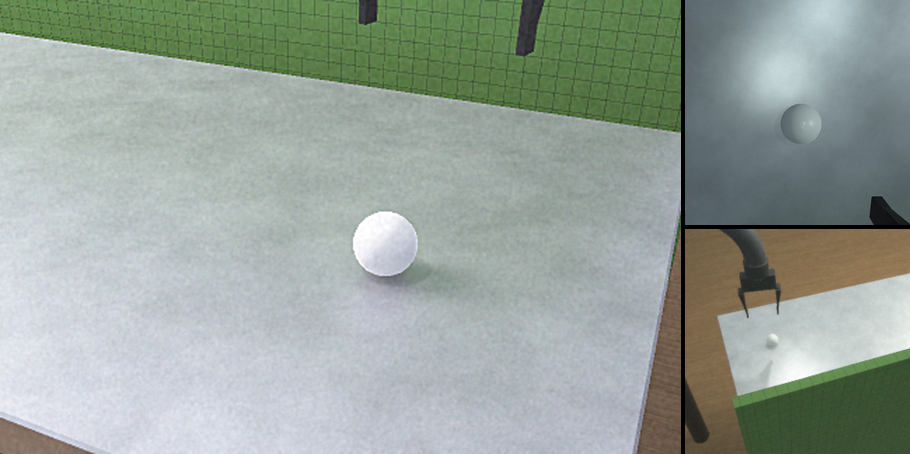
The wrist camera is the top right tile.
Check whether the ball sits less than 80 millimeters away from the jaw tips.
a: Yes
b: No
b

